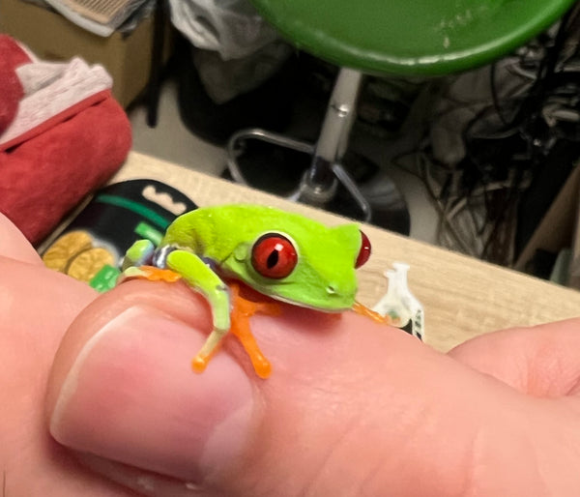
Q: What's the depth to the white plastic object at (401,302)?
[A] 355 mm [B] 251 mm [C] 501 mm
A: A
